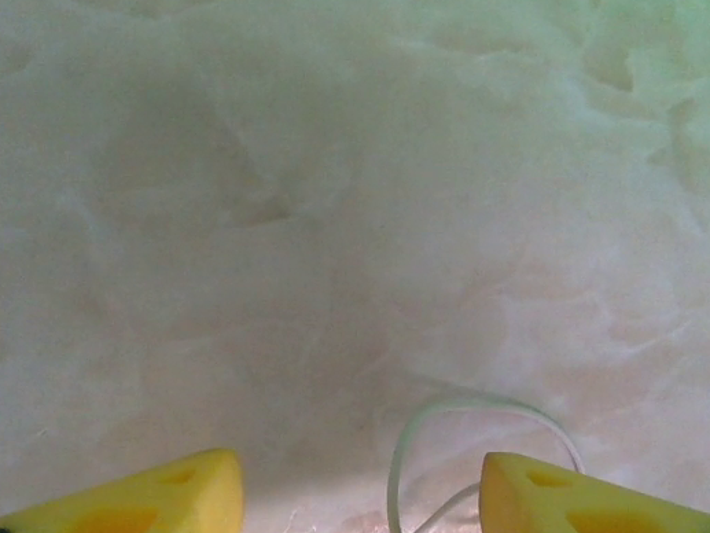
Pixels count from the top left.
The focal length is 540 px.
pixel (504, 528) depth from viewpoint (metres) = 0.081
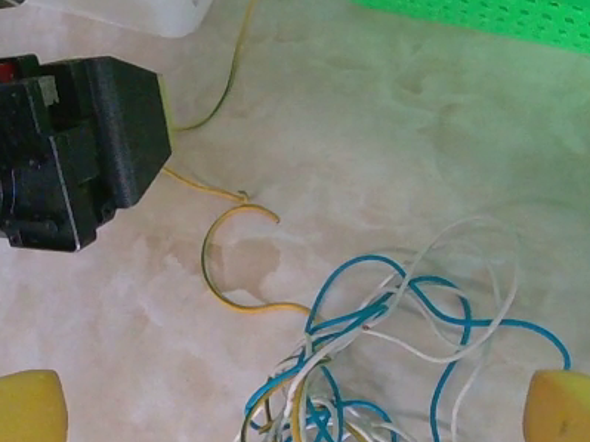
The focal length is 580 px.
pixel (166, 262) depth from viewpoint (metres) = 0.279
